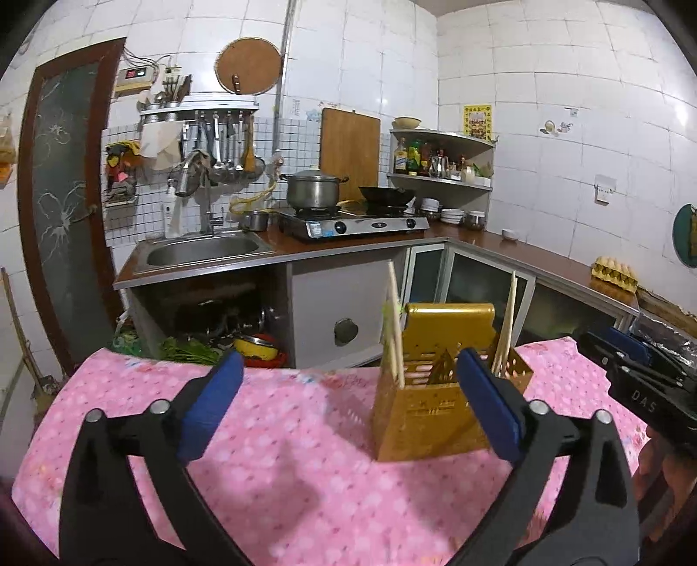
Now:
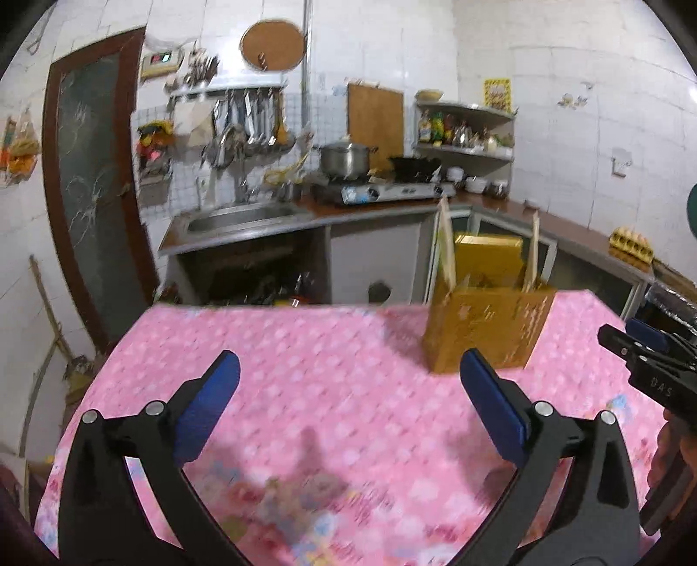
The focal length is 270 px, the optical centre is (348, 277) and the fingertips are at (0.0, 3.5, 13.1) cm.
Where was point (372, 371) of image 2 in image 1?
[308, 454]
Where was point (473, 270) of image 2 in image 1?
[434, 346]
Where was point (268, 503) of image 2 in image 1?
out of view
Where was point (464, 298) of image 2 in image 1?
[412, 393]
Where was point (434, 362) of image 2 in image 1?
[378, 449]
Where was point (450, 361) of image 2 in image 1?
[397, 451]
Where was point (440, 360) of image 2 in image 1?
[385, 447]
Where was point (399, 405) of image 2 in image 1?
[334, 500]
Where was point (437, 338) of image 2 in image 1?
[385, 419]
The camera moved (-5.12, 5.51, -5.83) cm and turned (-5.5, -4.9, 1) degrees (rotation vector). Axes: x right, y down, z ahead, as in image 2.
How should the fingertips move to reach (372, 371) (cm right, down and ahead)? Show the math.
Same point in image 1: (308, 454)
Lens distortion: too large to triangulate
Estimated depth ≈ 33.3 cm
Right of the camera ≈ 3.1 cm
Down from the camera ≈ 12.1 cm
Offset = (right, down, depth) - fingertips = (3.1, 12.1, 33.3) - (0.0, 3.5, 13.1) = (3.1, 8.6, 20.2) cm
If I closed now, would that point be between the fingertips? no
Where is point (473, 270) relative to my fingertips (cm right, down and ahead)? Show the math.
Same point in image 1: (434, 346)
Lens distortion: too large to triangulate
Estimated depth ≈ 33.2 cm
Right of the camera ≈ 16.6 cm
Down from the camera ≈ -1.0 cm
Offset = (right, down, depth) - fingertips = (16.6, -1.0, 33.2) - (0.0, 3.5, 13.1) = (16.6, -4.5, 20.1) cm
If I closed now, would that point be between the fingertips? no
